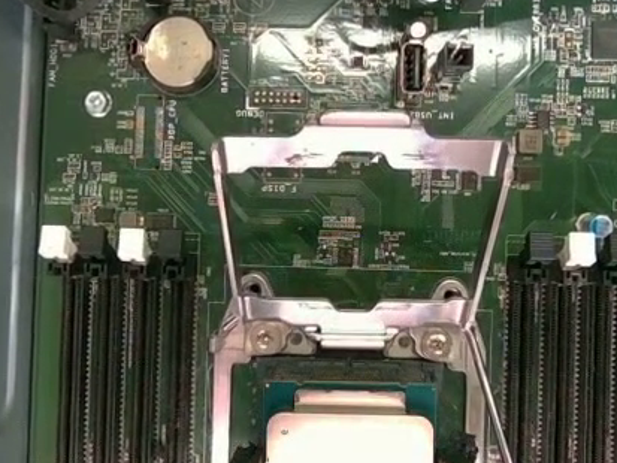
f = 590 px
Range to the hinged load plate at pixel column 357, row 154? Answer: Roughly 16.9 centimeters
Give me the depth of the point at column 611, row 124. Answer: Roughly 16.7 centimeters
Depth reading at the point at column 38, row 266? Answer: Roughly 17.0 centimeters
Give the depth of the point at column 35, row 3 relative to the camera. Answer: Roughly 15.2 centimeters
